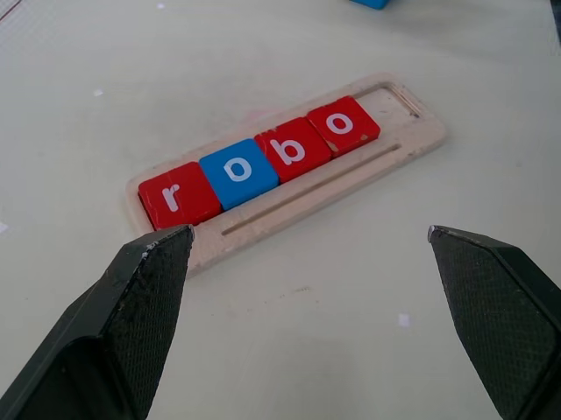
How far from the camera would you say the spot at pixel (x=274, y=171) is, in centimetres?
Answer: Approximately 17.0 cm.
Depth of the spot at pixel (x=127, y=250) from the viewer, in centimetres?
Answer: 7.4 cm.
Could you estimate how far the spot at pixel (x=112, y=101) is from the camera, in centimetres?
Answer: It's roughly 19.0 cm from the lens.
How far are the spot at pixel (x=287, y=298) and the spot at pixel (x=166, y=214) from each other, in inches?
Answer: My estimate is 2.6 in.
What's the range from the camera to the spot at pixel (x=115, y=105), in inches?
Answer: 7.4 in or so.
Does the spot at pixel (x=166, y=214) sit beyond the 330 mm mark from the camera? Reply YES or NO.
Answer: NO
